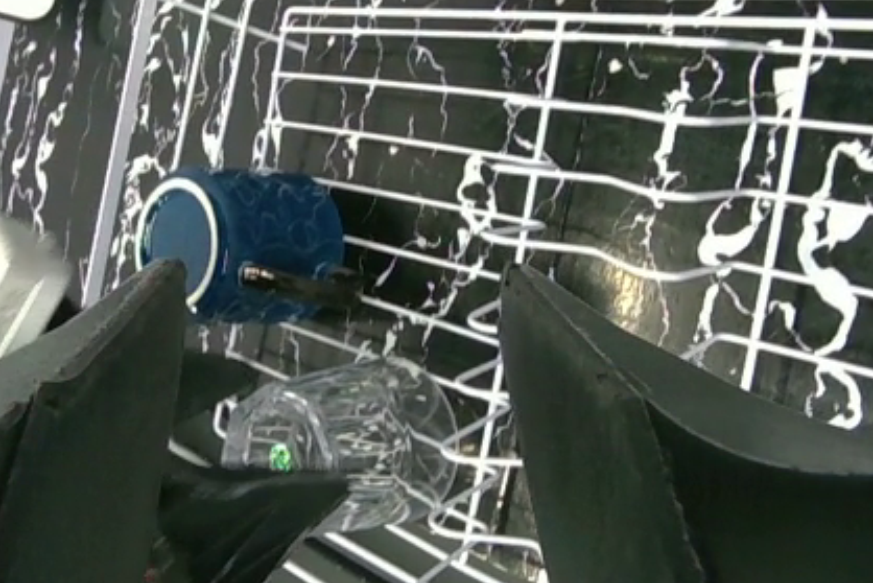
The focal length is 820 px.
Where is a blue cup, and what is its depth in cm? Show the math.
Pixel: (257, 239)
Edges: (136, 241), (343, 251)
Apparent size = √((343 − 136)² + (251 − 241)²) = 207 px
True size ≈ 11.4 cm
Distance = focal length × true size / apparent size = 820 × 11.4 / 207 = 45.2 cm
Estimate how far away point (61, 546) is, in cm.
8.6
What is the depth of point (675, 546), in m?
0.070
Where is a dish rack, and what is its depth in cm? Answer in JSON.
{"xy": [725, 120], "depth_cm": 36.3}
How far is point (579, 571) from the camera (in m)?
0.098
